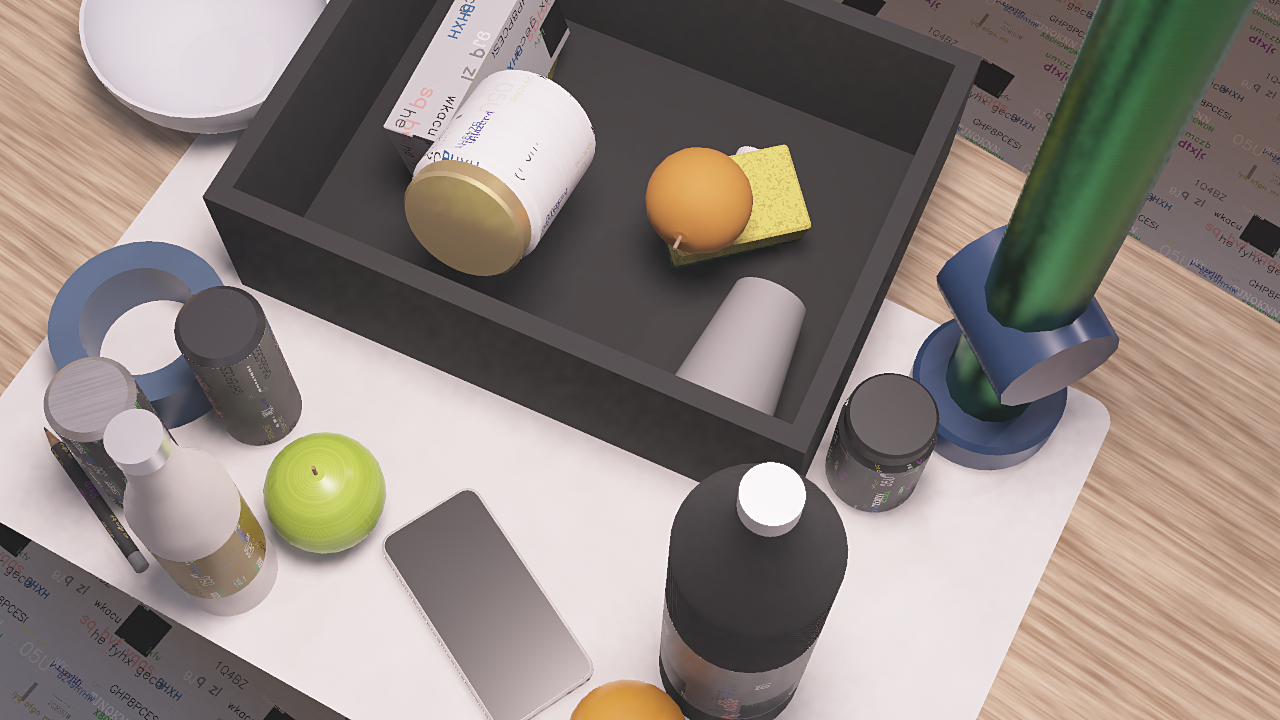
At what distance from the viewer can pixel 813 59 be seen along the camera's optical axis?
113.5 centimetres

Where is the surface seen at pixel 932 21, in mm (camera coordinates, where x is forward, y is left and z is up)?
(2176, -380, 440)

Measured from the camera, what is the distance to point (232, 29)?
3.992ft

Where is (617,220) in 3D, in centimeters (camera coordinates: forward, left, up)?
(115.8, 1.6, 9.6)

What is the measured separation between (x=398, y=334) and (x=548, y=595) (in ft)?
0.64

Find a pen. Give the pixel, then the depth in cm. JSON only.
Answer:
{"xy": [97, 503], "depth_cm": 106.3}

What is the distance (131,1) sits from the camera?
1189 millimetres

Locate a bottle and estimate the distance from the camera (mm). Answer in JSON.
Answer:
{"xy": [748, 590], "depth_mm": 788}

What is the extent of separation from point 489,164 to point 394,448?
0.21 metres

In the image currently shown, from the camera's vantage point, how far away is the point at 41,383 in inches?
43.55

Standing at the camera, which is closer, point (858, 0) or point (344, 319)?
point (344, 319)

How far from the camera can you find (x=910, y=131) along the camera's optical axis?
1.16 meters

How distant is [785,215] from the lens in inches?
43.56

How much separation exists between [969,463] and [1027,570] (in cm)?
7.7

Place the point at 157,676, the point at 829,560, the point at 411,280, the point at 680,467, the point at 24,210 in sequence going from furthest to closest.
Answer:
the point at 157,676, the point at 24,210, the point at 680,467, the point at 411,280, the point at 829,560

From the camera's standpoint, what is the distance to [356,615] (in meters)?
1.04

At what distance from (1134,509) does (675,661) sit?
1.115 feet

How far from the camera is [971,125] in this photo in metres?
2.11

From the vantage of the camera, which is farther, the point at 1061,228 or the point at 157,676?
the point at 157,676
